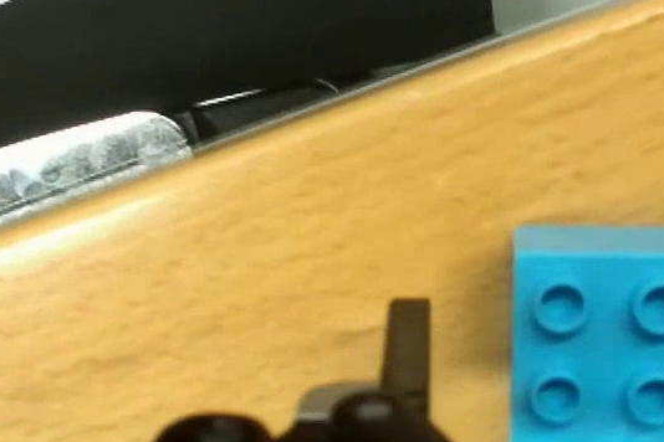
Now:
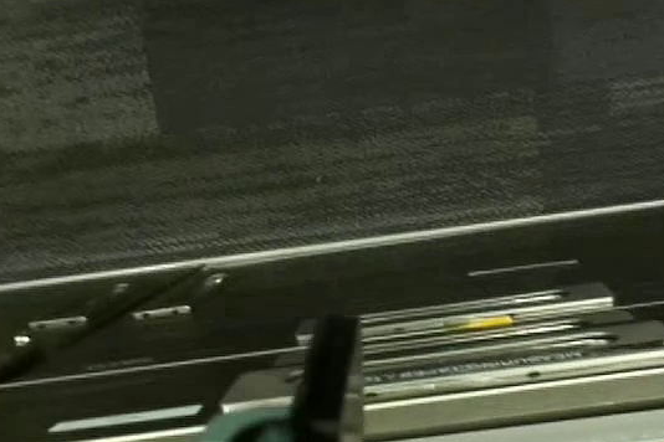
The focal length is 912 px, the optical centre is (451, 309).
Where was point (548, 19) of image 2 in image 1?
out of view
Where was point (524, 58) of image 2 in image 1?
out of view
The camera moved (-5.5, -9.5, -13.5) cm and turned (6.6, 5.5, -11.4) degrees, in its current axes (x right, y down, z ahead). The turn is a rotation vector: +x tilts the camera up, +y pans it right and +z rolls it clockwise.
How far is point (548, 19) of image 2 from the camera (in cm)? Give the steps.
In image 1: out of view, so can't triangulate
Depth by eye ≈ 121.8 cm
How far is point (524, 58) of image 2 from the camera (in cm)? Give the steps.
In image 1: out of view, so can't triangulate
Depth by eye ≈ 122.7 cm
